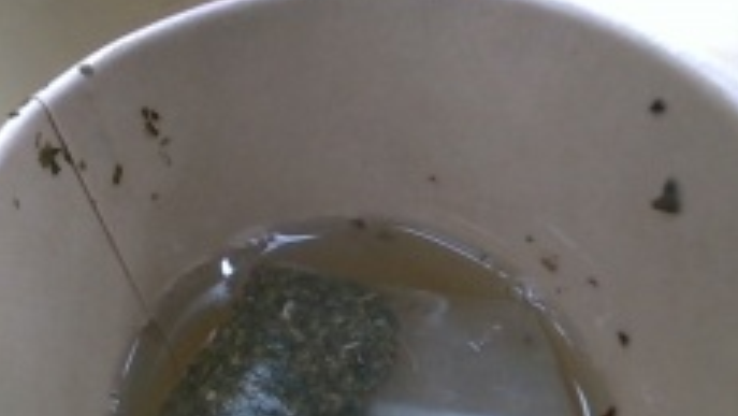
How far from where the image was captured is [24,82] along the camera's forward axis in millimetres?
266

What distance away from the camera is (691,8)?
0.30 metres

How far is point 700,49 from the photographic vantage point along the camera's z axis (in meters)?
0.28

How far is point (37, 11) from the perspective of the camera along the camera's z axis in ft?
0.99

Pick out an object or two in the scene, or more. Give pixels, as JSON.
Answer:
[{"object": "used tea bag", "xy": [310, 407]}]

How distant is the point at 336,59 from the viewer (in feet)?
0.41

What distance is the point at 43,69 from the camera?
0.27 metres

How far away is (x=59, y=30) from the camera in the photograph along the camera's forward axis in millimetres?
291
